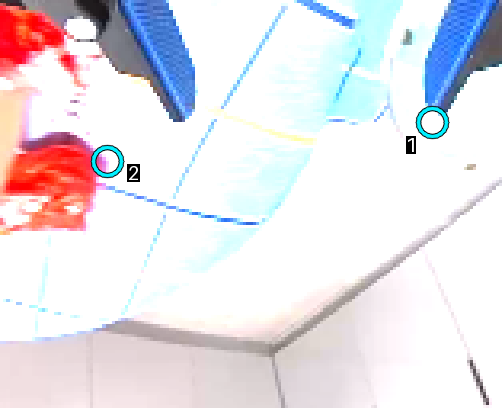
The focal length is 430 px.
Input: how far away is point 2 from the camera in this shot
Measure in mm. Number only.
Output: 259
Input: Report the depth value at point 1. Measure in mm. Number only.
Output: 350
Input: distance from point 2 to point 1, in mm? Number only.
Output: 265
